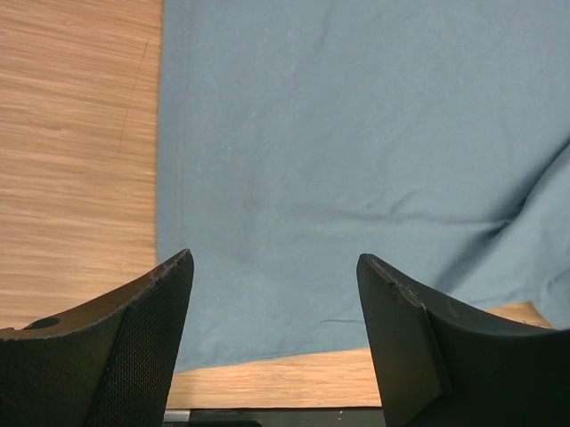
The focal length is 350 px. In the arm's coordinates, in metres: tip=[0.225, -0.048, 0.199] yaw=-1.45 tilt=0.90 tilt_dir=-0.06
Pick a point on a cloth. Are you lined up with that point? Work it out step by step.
Cloth: at (393, 129)
Spot straight below the gripper: (235, 234)
Gap right in the image ~ 0.163 m
Gap up in the image ~ 0.108 m
Image right, in the arm's axes = (cos(yaw), sin(yaw)) = (cos(-1.45), sin(-1.45)) = (0.121, -0.993)
Image up, in the arm's axes = (-sin(yaw), cos(yaw)) = (0.993, 0.121)
Move = gap right * image right + gap up * image up = 0.163 * (0.121, -0.993) + 0.108 * (0.993, 0.121) = (0.127, -0.149) m
New position = tip + move = (0.225, -0.048) + (0.127, -0.149) = (0.352, -0.197) m
Length of the move = sqrt(0.127**2 + (-0.149)**2) = 0.196 m
Lined up (within 0.02 m)? 0.196 >= 0.02, so no
